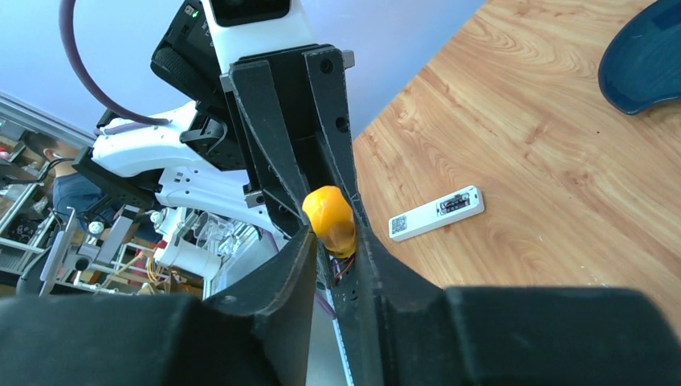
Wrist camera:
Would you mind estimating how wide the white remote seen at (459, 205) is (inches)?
Approx. 1.5 in
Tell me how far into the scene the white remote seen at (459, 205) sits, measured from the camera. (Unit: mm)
Approx. 471 mm
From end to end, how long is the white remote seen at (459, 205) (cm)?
Approx. 15.2 cm
